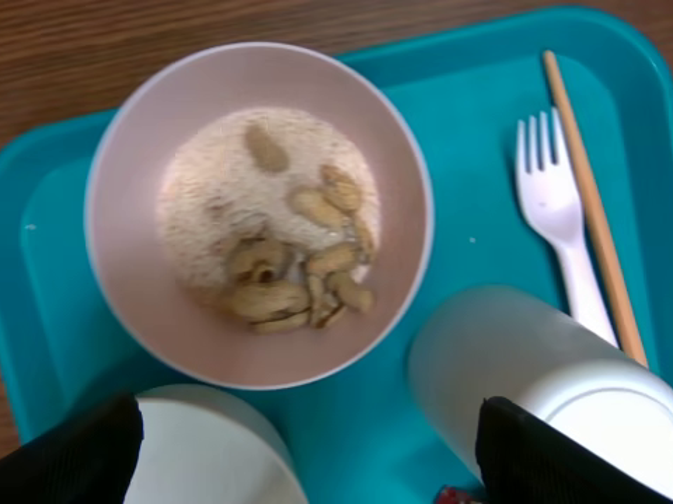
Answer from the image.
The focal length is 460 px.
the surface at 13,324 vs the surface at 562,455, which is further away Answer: Between the surface at 13,324 and the surface at 562,455, the greater distance from the camera belongs to the surface at 13,324.
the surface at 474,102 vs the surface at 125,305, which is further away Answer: Between the surface at 474,102 and the surface at 125,305, the greater distance from the camera belongs to the surface at 474,102.
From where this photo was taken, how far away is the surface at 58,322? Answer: The distance between the camera and the surface at 58,322 comes out to 7.9 inches.
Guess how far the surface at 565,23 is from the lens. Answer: The range from the camera to the surface at 565,23 is 7.6 inches.
